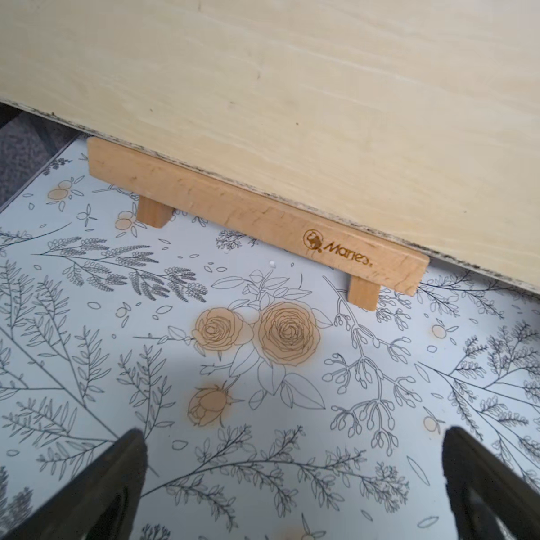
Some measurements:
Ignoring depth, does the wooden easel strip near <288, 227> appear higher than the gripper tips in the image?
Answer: yes
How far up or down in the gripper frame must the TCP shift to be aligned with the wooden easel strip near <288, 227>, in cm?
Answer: 3.5cm up
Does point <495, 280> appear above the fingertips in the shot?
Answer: yes
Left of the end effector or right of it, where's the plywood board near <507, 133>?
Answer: right
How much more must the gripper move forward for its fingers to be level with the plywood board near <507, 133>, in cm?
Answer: approx. 7.9cm
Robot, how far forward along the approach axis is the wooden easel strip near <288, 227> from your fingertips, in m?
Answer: approx. 0.086m
